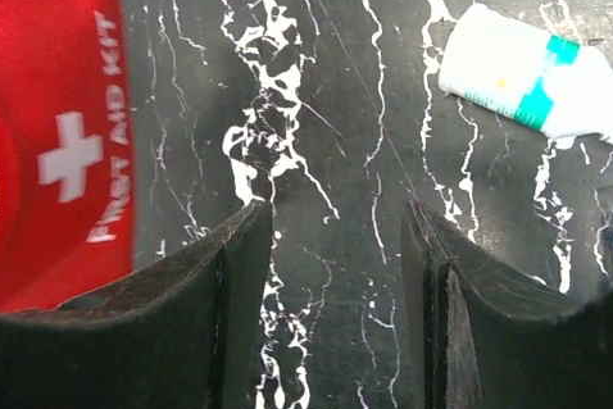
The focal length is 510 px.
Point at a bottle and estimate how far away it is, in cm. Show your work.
Position in the image: (534, 77)
Edge pixels: (538, 130), (572, 42)
Size in pixels = √((572 − 538)² + (130 − 42)²) = 94 px
Actual size ≈ 4.2 cm
Depth = focal length × actual size / size in pixels = 510 × 4.2 / 94 = 22.8 cm
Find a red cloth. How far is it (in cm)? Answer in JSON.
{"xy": [37, 53], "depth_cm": 17.5}
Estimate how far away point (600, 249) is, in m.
0.262
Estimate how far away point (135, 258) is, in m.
0.357
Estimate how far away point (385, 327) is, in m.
0.304
